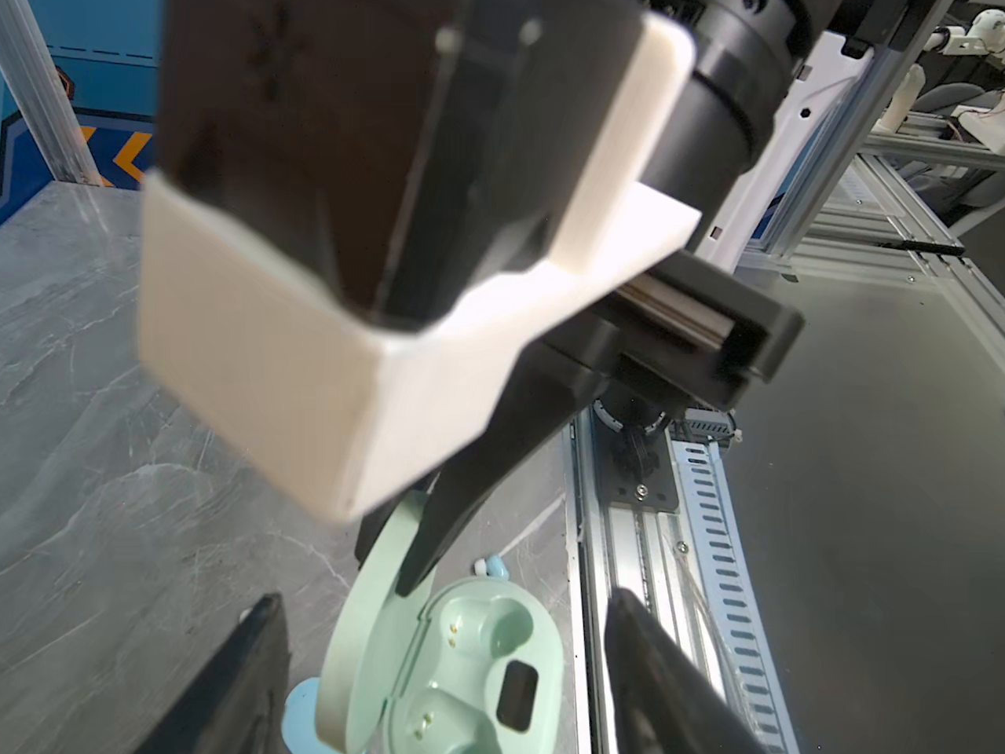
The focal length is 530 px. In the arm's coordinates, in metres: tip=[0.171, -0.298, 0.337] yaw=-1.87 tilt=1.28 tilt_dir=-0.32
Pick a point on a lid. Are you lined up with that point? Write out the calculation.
Lid: at (369, 640)
Spot straight below the gripper: (437, 704)
Gap right in the picture ≈ -0.018 m
Gap up in the picture ≈ 0.006 m
Picture right, in the arm's axes = (cos(yaw), sin(yaw)) = (cos(-1.87), sin(-1.87)) = (-0.295, -0.956)
Picture up, in the arm's axes = (-sin(yaw), cos(yaw)) = (0.956, -0.295)
Move = gap right × picture right + gap up × picture up = -0.018 × (-0.295, -0.956) + 0.006 × (0.956, -0.295) = (0.011, 0.015) m
Goal = tip + move = (0.171, -0.298) + (0.011, 0.015) = (0.182, -0.283) m
Length of the move = √(0.011² + 0.015²) = 0.019 m
Lined up (within 0.02 m)? 0.019 < 0.02, so yes
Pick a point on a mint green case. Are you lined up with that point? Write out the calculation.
Mint green case: at (422, 653)
Spot straight below the gripper: (437, 704)
Gap right in the picture ≈ -0.005 m
Gap up in the picture ≈ 0.011 m
Picture right, in the arm's axes = (cos(yaw), sin(yaw)) = (cos(-1.87), sin(-1.87)) = (-0.295, -0.956)
Picture up, in the arm's axes = (-sin(yaw), cos(yaw)) = (0.956, -0.295)
Move = gap right × picture right + gap up × picture up = -0.005 × (-0.295, -0.956) + 0.011 × (0.956, -0.295) = (0.012, 0.002) m
Goal = tip + move = (0.171, -0.298) + (0.012, 0.002) = (0.183, -0.296) m
Length of the move = √(0.012² + 0.002²) = 0.012 m
Lined up (within 0.02 m)? 0.012 < 0.02, so yes
